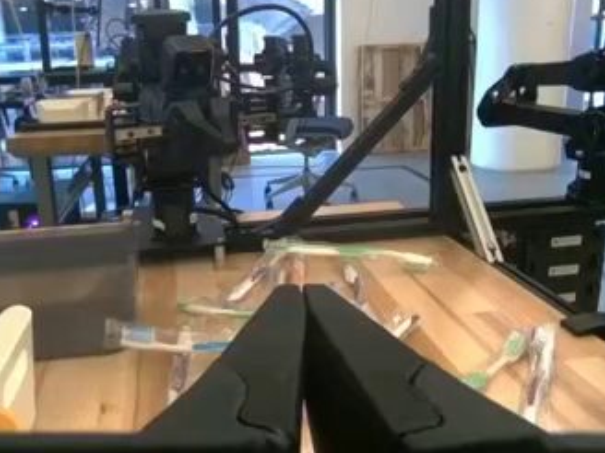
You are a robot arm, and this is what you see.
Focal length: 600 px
spatial distance the surface at (419, 328) to the surface at (54, 402): 31.9 cm
closer to viewer the surface at (100, 290) vs the surface at (395, 172): the surface at (100, 290)
the surface at (419, 328) z distance from camera: 55.9 cm
the surface at (543, 313) distance from viewpoint: 58.9 cm
